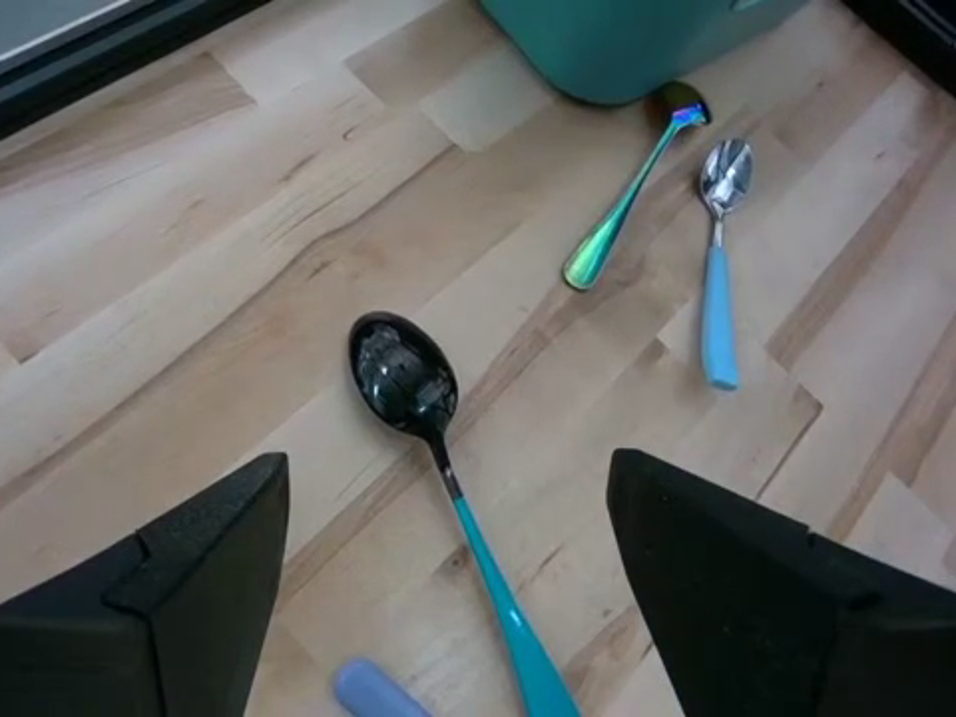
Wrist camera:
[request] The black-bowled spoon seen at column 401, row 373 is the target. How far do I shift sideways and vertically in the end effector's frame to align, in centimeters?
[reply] 1 centimeter to the left, 4 centimeters down
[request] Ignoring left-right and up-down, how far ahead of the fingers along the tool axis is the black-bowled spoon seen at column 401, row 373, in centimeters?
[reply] 16 centimeters
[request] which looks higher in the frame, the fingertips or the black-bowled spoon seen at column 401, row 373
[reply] the black-bowled spoon seen at column 401, row 373
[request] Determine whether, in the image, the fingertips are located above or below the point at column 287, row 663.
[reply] above
